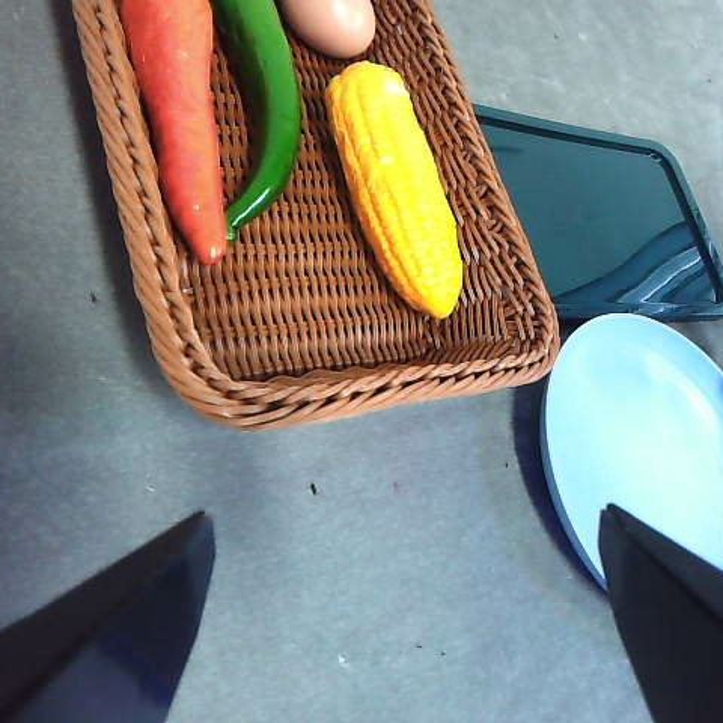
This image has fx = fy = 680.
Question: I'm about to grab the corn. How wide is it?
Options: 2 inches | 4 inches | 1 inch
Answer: 2 inches

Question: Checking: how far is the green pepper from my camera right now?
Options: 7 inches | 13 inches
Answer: 13 inches

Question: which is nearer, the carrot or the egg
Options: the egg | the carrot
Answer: the carrot

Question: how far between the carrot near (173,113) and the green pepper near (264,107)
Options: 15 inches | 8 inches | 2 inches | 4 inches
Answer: 2 inches

